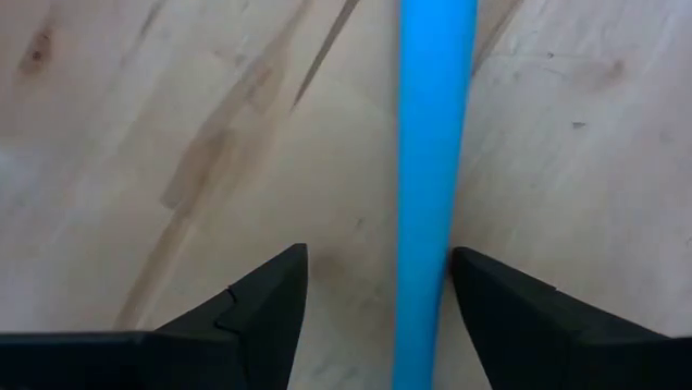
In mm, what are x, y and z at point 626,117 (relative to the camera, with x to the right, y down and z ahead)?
(87, -24, 107)

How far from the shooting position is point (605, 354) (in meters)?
0.05

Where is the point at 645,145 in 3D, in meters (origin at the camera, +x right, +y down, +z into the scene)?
(0.093, -0.015, 0.107)

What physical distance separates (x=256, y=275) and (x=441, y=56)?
76 millimetres

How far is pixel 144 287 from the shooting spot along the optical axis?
11.7 cm

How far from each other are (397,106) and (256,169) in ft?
0.16

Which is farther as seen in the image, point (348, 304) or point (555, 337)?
point (348, 304)

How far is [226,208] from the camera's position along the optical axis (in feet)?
0.37

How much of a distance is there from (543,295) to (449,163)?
4.7 cm

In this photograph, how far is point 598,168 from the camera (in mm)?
110

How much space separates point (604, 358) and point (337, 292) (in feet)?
0.26

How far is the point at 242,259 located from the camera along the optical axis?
0.12 metres

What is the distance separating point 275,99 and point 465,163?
64mm

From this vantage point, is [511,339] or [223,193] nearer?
[511,339]

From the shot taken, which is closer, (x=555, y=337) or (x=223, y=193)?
(x=555, y=337)

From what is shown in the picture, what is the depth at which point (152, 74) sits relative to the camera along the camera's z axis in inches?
4.41

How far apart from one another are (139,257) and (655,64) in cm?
17.3

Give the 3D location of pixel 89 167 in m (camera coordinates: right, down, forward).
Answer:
(-0.084, -0.009, 0.115)

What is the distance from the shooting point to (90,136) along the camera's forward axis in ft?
0.37

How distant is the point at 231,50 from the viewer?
110 mm

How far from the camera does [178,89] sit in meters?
0.11
